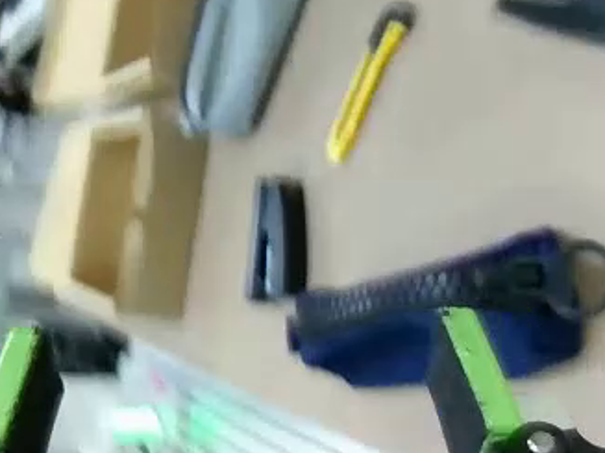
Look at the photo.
Looking at this photo, is the spot at pixel (570,4) or the spot at pixel (361,452) farther from where the picture was taken?
Answer:
The spot at pixel (361,452)
Find the distance between the spot at pixel (36,171) and the camera.
Answer:
320.4 cm
How much distance separates the camera from the spot at pixel (550,350)?
Answer:
35.8 cm
Who's farther from the camera here, the spot at pixel (198,326) or the spot at pixel (456,158)?
Answer:
The spot at pixel (198,326)
So how far away from us is the spot at pixel (165,339) in this picture?
Answer:
79.4 cm
